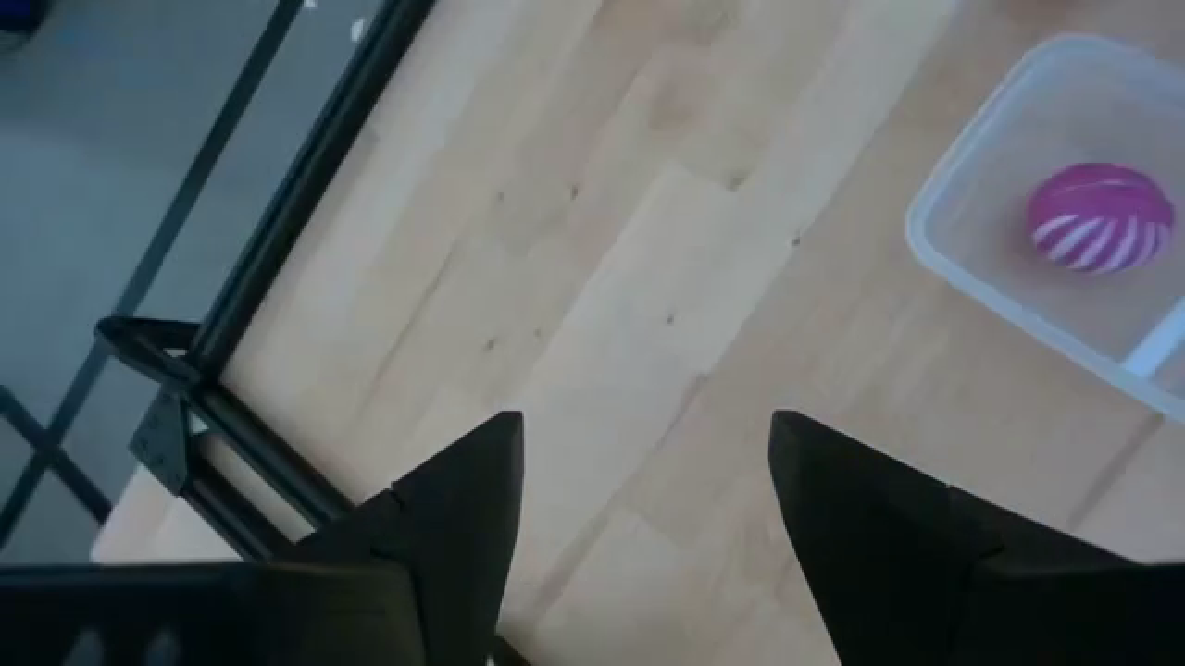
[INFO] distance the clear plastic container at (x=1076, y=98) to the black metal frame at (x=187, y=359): 23 inches.
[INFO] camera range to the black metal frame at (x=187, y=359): 17 inches.
